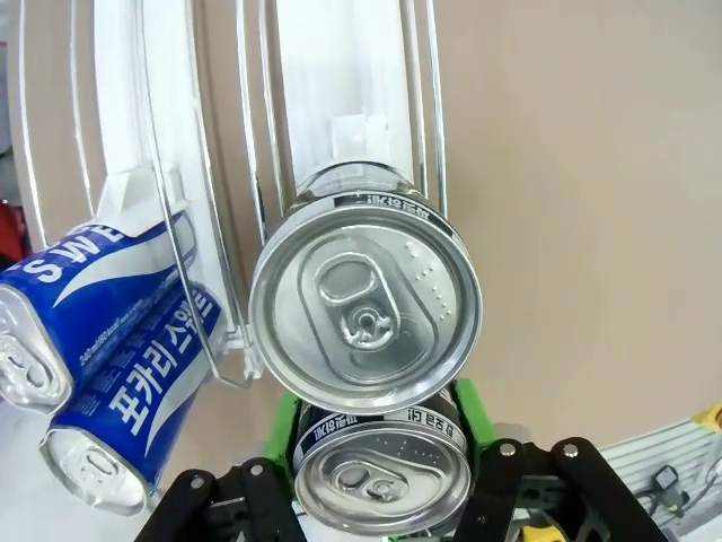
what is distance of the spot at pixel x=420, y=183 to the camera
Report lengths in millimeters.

224

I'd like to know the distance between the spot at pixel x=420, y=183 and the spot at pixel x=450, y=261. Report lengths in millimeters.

144

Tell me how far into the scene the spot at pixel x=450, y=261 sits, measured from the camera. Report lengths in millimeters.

90

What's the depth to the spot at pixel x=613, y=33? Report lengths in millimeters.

190

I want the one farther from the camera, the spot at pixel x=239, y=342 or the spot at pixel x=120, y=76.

spot at pixel x=239, y=342

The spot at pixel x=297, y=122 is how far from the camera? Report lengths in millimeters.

207

